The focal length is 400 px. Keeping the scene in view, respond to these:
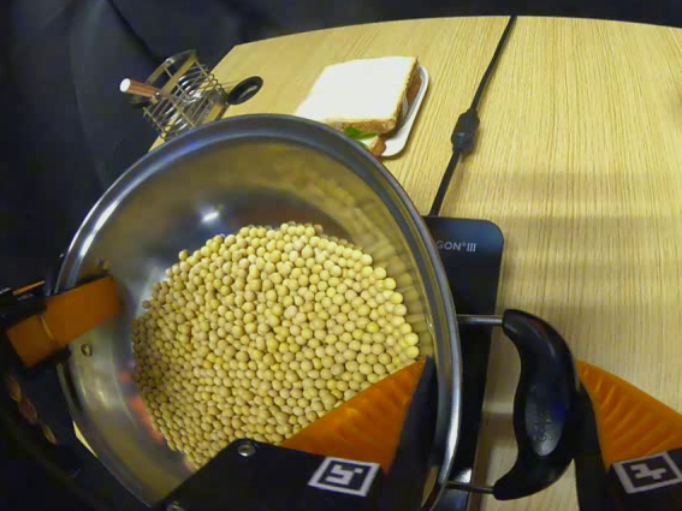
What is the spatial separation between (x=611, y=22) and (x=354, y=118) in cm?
37.9

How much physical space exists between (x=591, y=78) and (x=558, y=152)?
12.7cm

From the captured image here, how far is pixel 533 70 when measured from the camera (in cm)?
35.0

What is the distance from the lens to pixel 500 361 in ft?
0.77

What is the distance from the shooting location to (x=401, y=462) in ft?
0.28

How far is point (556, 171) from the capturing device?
293 millimetres

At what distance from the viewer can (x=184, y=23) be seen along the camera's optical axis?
1.867 ft

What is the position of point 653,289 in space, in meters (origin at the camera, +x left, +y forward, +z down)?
(-0.221, 0.220, 0.033)

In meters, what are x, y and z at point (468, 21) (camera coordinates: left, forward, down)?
(-0.146, 0.432, -0.363)

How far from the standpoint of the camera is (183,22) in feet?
1.86

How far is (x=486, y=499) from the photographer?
0.21m

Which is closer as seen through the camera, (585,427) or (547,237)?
(585,427)

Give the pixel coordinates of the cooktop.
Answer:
(472,262)

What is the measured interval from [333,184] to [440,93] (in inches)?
10.40

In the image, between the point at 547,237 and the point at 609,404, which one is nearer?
the point at 609,404

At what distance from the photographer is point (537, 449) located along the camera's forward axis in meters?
0.10

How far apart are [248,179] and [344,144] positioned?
84 millimetres
